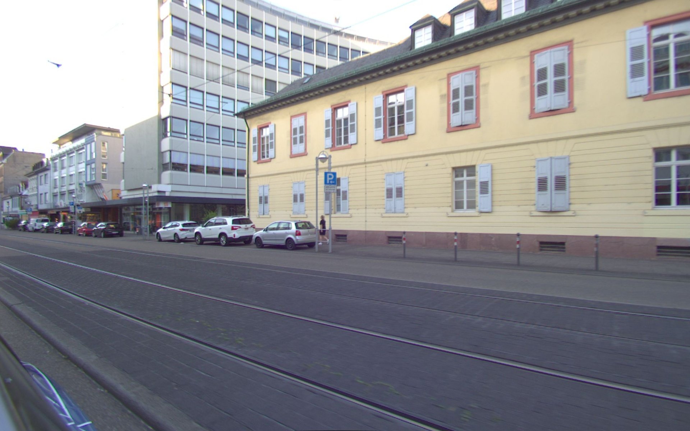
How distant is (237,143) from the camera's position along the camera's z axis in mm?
40007

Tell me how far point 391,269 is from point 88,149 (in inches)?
2142

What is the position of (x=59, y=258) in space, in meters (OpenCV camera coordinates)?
(-10.77, 1.65, 13.79)

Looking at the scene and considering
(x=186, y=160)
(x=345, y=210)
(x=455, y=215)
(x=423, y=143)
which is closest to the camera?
(x=455, y=215)

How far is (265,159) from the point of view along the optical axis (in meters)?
25.0

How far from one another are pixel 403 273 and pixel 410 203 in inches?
317

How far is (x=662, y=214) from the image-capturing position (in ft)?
38.5

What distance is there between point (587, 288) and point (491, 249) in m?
7.69

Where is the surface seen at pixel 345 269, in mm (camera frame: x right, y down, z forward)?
(175, 1633, 10840)

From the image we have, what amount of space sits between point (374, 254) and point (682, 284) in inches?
369

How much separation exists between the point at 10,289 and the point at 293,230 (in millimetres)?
11060

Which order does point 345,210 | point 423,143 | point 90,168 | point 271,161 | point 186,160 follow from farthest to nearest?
point 90,168 → point 186,160 → point 271,161 → point 345,210 → point 423,143

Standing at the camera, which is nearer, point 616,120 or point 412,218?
point 616,120

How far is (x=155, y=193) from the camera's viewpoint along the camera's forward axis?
1436 inches

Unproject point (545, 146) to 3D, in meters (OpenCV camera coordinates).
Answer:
(7.98, -2.56, 13.92)

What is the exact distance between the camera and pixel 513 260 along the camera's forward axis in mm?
12134

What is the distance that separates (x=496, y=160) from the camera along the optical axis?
1507cm

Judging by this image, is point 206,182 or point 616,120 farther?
point 206,182

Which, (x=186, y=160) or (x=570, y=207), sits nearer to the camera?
(x=570, y=207)

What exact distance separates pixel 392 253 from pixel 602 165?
8.25 metres

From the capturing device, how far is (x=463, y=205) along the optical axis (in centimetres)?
1662

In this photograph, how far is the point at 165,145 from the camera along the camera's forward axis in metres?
34.9

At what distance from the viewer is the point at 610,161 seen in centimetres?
1261
